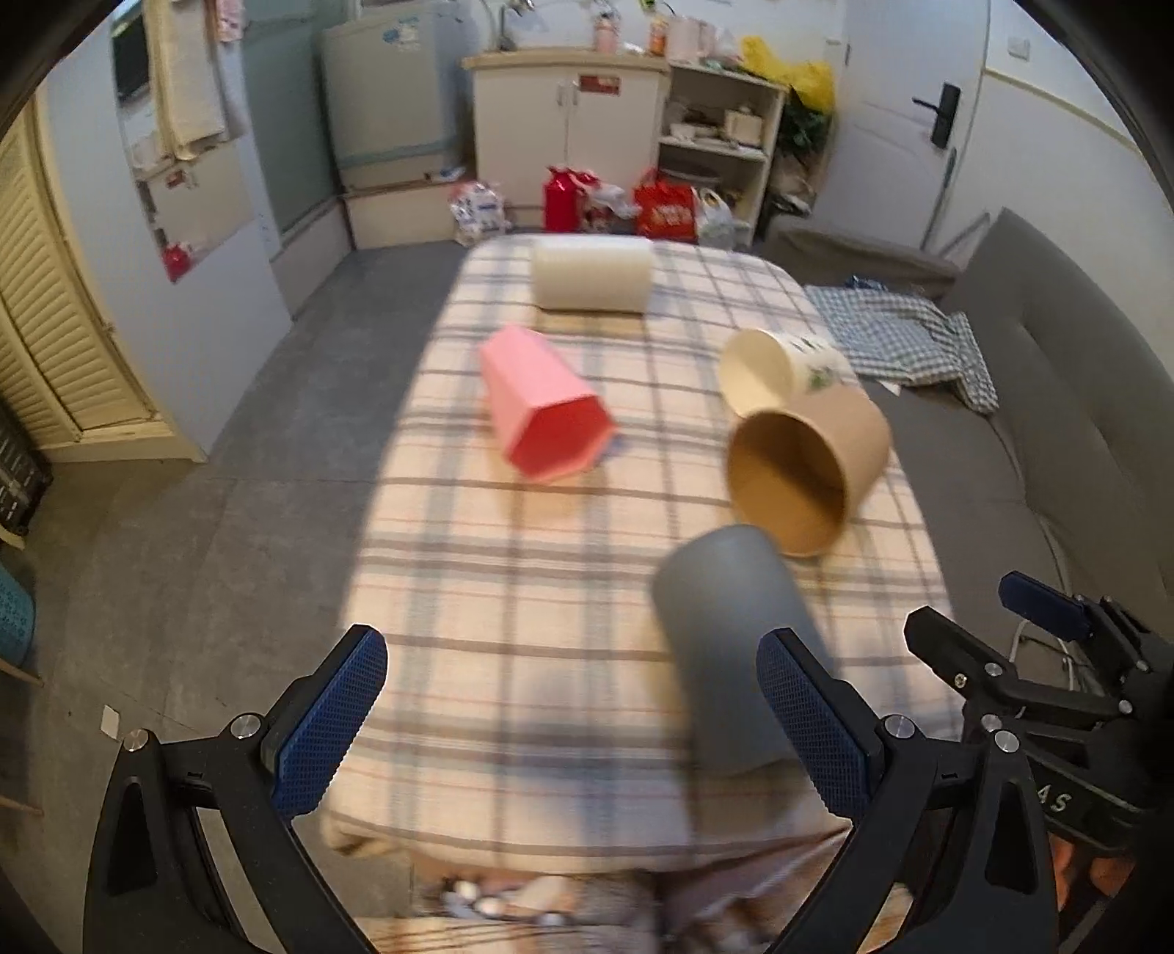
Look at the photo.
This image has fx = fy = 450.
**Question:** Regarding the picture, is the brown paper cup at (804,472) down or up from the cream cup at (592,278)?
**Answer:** down

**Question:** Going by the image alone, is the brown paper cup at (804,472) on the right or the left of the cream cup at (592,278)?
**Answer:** right

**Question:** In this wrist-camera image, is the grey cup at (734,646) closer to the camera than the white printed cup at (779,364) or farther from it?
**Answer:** closer

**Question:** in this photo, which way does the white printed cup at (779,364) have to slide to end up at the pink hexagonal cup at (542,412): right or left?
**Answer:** left

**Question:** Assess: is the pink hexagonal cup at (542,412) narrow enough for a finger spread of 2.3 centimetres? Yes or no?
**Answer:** no

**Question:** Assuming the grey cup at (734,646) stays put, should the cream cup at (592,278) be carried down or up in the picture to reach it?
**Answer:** down

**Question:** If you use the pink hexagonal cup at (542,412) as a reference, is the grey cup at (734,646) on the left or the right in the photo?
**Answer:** right

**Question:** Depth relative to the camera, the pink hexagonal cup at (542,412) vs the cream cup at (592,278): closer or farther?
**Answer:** closer

